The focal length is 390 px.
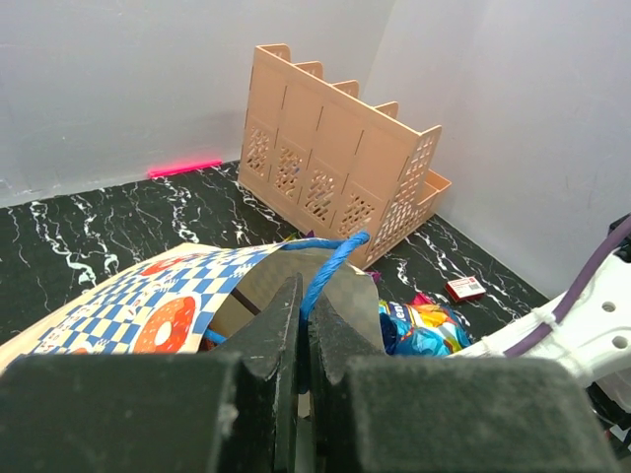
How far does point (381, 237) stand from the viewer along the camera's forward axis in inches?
26.29

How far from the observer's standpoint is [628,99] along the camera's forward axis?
0.616m

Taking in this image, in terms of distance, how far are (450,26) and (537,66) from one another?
20.8cm

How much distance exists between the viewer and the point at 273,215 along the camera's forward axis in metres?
0.755

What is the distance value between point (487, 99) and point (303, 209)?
0.447 meters

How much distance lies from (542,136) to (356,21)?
18.73 inches

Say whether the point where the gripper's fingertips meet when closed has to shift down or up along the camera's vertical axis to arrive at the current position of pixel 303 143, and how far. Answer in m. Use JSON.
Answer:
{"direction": "up", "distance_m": 0.180}

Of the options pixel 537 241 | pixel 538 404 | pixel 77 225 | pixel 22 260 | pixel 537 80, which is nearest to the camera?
pixel 538 404

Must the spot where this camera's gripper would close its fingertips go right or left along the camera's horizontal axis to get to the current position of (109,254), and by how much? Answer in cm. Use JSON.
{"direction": "left", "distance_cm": 30.3}

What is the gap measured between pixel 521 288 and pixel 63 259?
81.4 cm

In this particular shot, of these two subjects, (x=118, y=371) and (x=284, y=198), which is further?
(x=284, y=198)

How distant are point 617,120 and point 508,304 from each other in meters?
0.359

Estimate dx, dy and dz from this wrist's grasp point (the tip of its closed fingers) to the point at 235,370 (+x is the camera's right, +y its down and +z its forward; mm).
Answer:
(-5, -6, -111)

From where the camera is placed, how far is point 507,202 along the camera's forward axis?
81.5 centimetres

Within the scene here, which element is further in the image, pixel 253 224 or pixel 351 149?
pixel 253 224

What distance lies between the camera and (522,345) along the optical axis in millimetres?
254

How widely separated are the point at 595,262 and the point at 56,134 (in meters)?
0.725

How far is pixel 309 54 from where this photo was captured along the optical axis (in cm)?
85.1

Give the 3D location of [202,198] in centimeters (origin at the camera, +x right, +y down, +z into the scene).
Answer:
(-20.3, -7.9, 74.5)

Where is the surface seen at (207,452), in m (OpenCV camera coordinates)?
(-0.008, 0.017, 0.031)

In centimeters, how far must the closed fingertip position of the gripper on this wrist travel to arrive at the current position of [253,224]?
58.2

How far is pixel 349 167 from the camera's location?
1.977ft

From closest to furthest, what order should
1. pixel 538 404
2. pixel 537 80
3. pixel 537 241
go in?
pixel 538 404 < pixel 537 80 < pixel 537 241

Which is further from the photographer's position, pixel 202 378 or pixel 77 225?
pixel 77 225

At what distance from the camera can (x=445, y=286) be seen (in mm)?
716

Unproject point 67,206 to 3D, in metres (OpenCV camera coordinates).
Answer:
(-0.406, -0.056, 0.645)

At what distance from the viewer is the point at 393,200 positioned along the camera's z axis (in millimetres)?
589
